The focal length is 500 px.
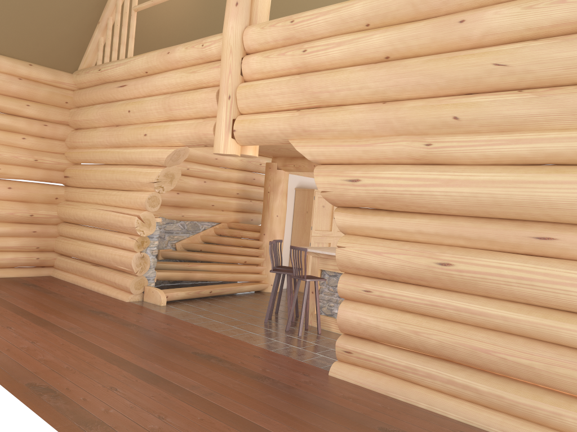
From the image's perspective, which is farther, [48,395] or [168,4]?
[168,4]

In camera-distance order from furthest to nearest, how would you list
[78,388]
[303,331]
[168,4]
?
[168,4] → [303,331] → [78,388]

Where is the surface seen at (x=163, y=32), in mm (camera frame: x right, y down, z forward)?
(-2816, -4138, 11275)

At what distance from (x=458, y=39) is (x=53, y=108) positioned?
28.2 ft

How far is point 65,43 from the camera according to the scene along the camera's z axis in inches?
404

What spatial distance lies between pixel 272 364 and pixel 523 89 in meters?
4.03

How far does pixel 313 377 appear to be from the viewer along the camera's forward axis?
5.61 m

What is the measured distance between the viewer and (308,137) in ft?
20.9

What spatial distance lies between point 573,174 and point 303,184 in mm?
8111

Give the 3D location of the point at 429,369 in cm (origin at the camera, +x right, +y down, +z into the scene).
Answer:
(142, 156, 506)

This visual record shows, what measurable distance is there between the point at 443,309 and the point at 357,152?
2010mm

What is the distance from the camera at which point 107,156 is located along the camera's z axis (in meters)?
9.63

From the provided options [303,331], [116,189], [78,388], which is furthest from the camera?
[116,189]

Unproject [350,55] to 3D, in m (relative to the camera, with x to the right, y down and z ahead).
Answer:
(0.75, -1.94, 6.03)

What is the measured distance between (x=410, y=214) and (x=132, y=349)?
145 inches

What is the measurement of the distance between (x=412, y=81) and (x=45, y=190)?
839cm

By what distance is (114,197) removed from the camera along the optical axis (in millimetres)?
9502

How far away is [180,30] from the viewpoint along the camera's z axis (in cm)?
1145

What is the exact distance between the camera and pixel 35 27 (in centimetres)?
974

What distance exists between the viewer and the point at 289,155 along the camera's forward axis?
10695mm

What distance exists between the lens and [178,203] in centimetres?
1089

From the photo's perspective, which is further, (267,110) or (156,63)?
(156,63)

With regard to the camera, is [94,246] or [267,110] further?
[94,246]
